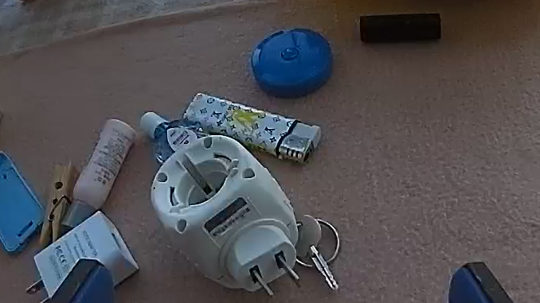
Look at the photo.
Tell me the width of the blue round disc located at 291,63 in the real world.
about 5.0 centimeters
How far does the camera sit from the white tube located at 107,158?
about 27.3 centimeters
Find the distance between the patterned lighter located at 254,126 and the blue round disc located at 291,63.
about 4.8 centimeters
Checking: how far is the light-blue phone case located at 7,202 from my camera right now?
about 28.5 centimeters
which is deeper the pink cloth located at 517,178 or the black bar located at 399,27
the black bar
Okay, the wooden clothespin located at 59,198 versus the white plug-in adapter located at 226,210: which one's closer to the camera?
the white plug-in adapter
